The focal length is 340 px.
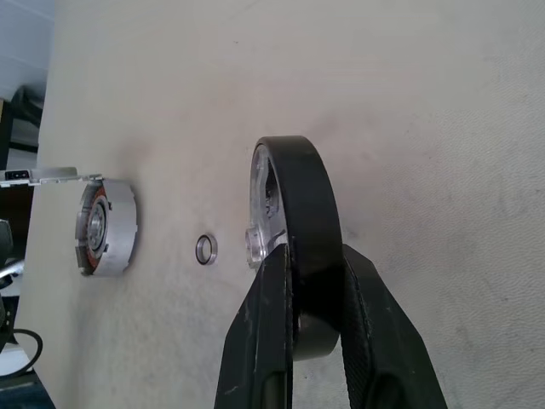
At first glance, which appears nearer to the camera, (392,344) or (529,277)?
(392,344)

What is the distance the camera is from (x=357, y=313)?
0.231 ft

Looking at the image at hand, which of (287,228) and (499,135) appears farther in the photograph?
(499,135)

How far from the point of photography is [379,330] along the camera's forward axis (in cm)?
6.6

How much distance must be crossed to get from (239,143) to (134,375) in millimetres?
203

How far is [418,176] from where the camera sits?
0.131 meters

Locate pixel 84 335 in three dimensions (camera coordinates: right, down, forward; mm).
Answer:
(-189, 137, 342)

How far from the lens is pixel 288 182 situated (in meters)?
0.085

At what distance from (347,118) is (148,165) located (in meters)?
0.196

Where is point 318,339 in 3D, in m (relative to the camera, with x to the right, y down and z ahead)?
(0.012, 0.034, 0.082)

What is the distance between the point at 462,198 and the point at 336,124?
6.6cm

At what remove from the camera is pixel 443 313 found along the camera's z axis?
0.387 feet

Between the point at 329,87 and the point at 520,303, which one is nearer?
the point at 520,303

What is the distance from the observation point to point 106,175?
353 mm

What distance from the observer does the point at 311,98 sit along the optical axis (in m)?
0.173

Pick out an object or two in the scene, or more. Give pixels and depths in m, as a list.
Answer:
- spoked rotor (294, 231): 0.080 m

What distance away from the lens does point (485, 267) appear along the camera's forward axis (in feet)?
0.364

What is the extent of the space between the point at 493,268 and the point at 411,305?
31 millimetres
